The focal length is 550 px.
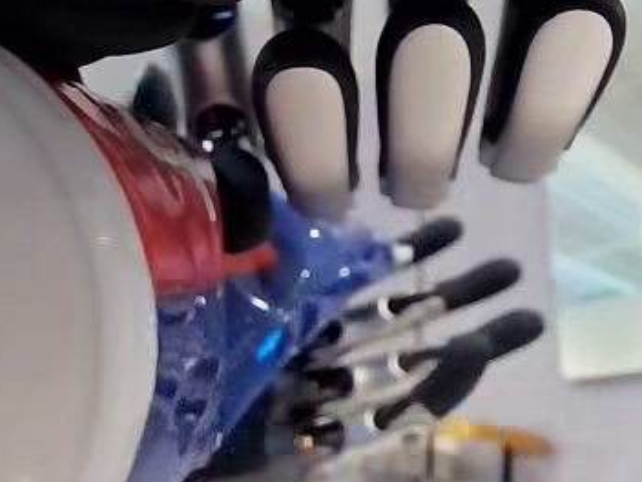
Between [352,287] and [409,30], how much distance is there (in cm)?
13.1

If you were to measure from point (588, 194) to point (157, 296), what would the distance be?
22.15 inches

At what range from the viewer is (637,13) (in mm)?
553

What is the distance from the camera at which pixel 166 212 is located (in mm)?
87

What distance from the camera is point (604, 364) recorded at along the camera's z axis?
0.483 metres

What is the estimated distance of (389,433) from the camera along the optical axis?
0.192 metres

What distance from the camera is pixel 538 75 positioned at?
0.082 metres

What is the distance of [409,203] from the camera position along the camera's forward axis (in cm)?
10.7

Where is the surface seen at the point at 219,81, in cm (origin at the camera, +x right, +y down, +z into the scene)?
(-2.3, -3.7, 13.0)

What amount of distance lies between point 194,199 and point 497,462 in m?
0.532

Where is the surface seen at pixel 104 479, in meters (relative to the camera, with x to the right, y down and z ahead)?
(-0.024, 0.027, 0.067)

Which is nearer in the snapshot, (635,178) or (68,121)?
(68,121)

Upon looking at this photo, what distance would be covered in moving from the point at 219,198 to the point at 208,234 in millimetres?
15

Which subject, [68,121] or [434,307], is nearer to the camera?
[68,121]

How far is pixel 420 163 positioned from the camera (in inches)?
3.87

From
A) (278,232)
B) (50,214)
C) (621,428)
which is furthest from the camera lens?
(621,428)

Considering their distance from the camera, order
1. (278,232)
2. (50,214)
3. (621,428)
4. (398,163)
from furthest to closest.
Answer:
(621,428) > (278,232) > (398,163) > (50,214)

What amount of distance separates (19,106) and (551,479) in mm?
560

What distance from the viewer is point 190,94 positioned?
5.13 inches

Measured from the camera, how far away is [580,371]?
0.504 m

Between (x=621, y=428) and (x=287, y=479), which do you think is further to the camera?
(x=621, y=428)

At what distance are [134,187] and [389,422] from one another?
0.472 ft

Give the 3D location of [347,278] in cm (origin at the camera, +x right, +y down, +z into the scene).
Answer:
(1.0, 1.3, 19.6)
